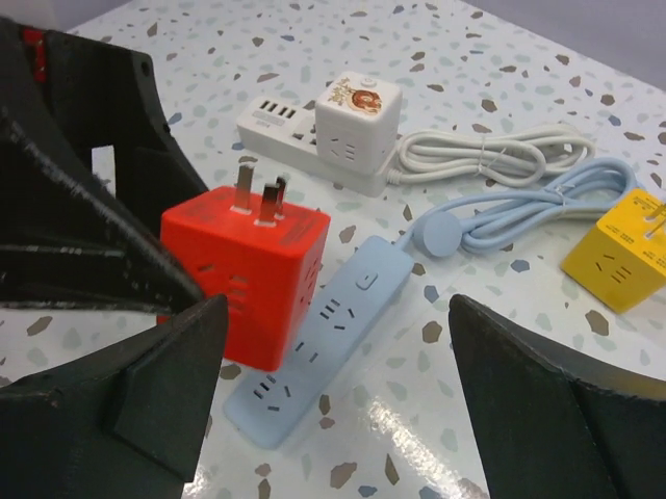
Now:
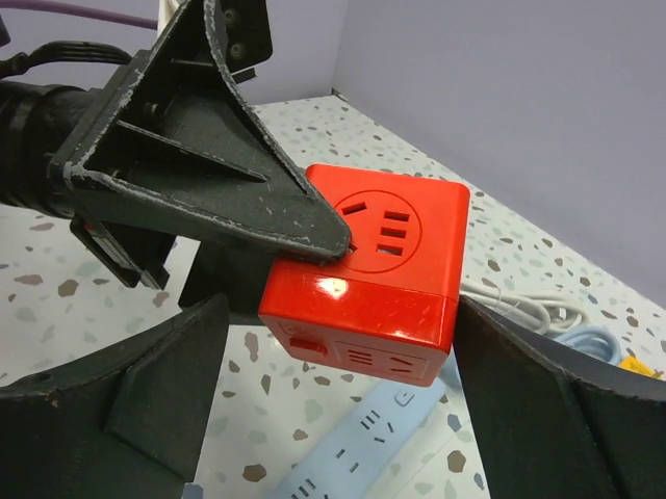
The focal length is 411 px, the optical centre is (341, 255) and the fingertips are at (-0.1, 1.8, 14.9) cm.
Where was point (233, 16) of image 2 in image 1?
out of view
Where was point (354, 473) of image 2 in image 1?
[314, 363]
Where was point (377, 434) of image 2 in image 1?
[337, 322]
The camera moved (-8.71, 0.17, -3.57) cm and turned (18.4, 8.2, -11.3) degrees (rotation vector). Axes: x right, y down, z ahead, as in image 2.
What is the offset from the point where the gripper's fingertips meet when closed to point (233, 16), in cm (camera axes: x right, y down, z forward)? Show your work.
Same point in image 1: out of view, so can't triangulate
Depth by eye: about 20.5 cm
Right of the camera: about -5.4 cm
Down from the camera: about -12.1 cm
Offset = (right, down, depth) - fingertips = (-5.4, -12.1, 20.5) - (-0.1, 1.8, 14.9) = (-5.3, -13.9, 5.6) cm
Between the fingers? no
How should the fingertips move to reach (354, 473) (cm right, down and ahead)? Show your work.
Same point in image 1: (314, 363)
Lens distortion: small
Corrected for the turn = (314, 363) rotated by (-18.4, -8.2, 11.3) degrees = (206, 512)
Shift in x = 206 - 354 = -148 px
Pixels from centre = 206 - 341 = -135 px
Depth = (focal length * move right - pixels from centre * move ahead) / shift = (411 * (-8.71) - (-135) * (-3.57)) / (-148) = (-3579.81 - 481.95) / (-148) = -4061.76 / (-148) = 27.4 cm
Right of the camera: about 0.9 cm
Down from the camera: about 14.7 cm
Offset = (right, down, depth) - fingertips = (0.9, 14.7, 27.4) - (-0.1, 1.8, 14.9) = (1.0, 12.9, 12.5) cm
Between the fingers? no
